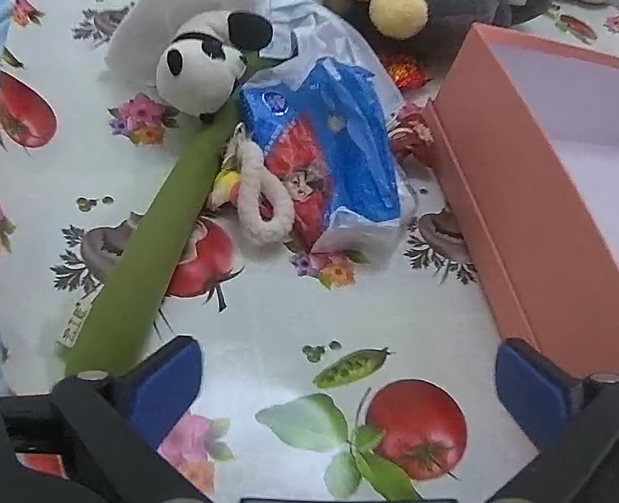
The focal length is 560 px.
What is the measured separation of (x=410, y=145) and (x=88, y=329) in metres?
0.30

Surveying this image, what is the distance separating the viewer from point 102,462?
0.227ft

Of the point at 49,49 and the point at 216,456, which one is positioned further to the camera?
the point at 49,49

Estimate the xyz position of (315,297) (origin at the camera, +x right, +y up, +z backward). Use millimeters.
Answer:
(4, -32, -390)

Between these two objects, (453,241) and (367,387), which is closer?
(367,387)

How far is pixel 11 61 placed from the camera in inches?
15.73

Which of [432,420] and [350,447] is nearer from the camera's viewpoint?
[350,447]

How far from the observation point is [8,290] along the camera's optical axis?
0.969ft

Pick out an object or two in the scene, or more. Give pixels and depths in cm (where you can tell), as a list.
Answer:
- blue tissue pack (328, 150): 42.4 cm
- white rope ring (261, 202)
- panda plush (202, 58): 38.3 cm
- folded white cloth (171, 6): 40.9 cm
- orange box (500, 209): 40.4 cm

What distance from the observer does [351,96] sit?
0.41m

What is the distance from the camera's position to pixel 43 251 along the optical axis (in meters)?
0.34

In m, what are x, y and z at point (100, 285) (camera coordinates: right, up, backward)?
(-0.138, -0.023, -0.353)

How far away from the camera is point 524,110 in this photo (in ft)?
1.22

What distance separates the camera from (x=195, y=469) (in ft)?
0.99

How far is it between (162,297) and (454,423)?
20.8 cm

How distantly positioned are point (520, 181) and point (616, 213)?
0.22 m

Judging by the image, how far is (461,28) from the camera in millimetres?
508

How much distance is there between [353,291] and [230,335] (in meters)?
0.10
